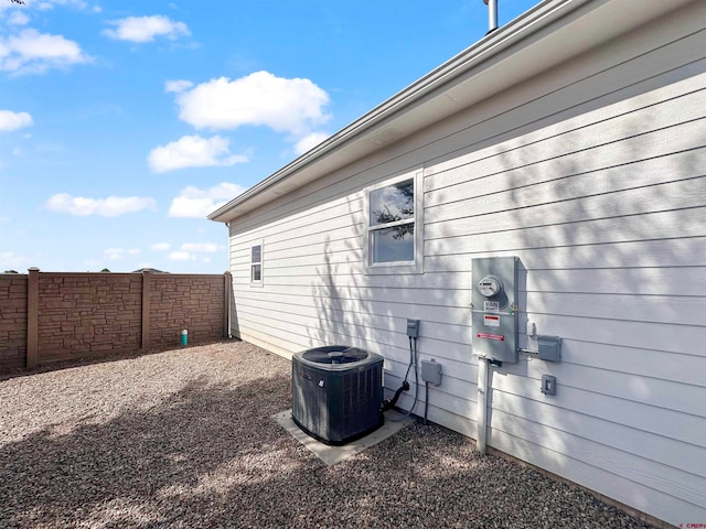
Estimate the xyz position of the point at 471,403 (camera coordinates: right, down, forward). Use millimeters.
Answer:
(1095, 1288, 2855)

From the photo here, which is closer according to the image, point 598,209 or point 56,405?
point 598,209

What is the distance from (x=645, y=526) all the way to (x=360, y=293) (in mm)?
3071

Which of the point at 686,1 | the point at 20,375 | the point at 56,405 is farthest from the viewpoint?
the point at 20,375

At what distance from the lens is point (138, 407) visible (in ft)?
12.5

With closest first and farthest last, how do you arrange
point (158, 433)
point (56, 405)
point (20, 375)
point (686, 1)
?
point (686, 1) → point (158, 433) → point (56, 405) → point (20, 375)

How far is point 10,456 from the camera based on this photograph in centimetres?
267

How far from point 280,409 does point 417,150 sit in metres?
3.40

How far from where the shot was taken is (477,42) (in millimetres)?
2383

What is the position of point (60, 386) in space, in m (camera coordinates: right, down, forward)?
(-4.32, 1.80, 4.56)

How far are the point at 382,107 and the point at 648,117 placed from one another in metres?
2.16

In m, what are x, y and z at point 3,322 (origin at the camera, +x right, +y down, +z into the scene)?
(-6.07, 1.01, 5.38)

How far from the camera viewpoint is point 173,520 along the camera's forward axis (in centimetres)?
192

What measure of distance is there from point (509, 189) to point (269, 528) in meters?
3.00

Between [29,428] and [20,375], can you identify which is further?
[20,375]

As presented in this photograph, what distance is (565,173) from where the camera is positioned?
2.33 meters

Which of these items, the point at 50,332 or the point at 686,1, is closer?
the point at 686,1

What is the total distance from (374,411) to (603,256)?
2375mm

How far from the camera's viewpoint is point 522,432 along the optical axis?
249 centimetres

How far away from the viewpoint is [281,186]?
565 centimetres

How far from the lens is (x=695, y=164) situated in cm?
180

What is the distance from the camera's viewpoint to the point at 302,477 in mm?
2373

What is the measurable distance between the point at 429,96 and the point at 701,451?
3106 mm
